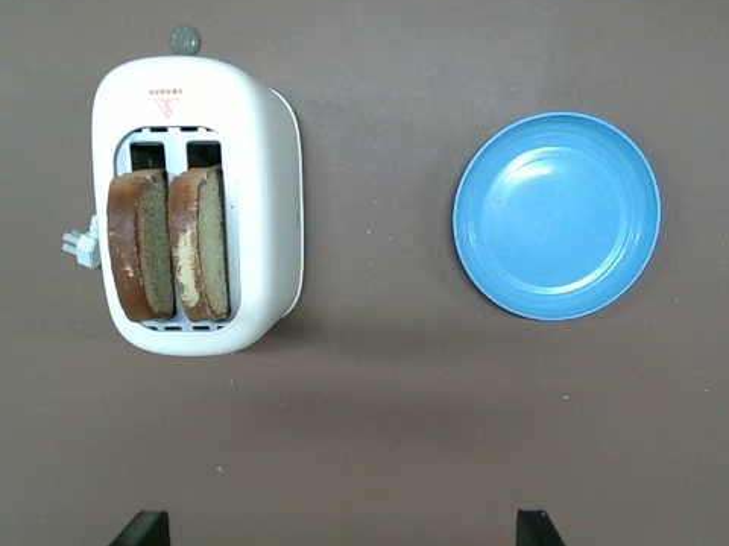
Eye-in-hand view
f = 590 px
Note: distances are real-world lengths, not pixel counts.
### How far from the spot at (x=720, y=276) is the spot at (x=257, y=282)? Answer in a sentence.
Measured point to point, the spot at (x=257, y=282) and the spot at (x=720, y=276) are 46.0 cm apart.

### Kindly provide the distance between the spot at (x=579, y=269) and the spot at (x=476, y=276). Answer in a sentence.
The real-world distance between the spot at (x=579, y=269) and the spot at (x=476, y=276) is approximately 10.5 cm.

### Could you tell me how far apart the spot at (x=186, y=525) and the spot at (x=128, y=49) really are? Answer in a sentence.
Measured point to point, the spot at (x=186, y=525) and the spot at (x=128, y=49) are 50.0 cm apart.

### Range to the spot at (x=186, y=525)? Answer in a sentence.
The estimated depth of the spot at (x=186, y=525) from the camera is 64.4 cm.

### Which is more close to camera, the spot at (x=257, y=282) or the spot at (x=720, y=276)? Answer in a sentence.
Measured from the camera, the closer of the spot at (x=257, y=282) and the spot at (x=720, y=276) is the spot at (x=257, y=282).

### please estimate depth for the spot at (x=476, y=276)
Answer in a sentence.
The spot at (x=476, y=276) sits 57.0 cm from the camera.

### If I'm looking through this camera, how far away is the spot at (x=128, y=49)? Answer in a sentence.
The z-distance from the camera to the spot at (x=128, y=49) is 57.7 cm.

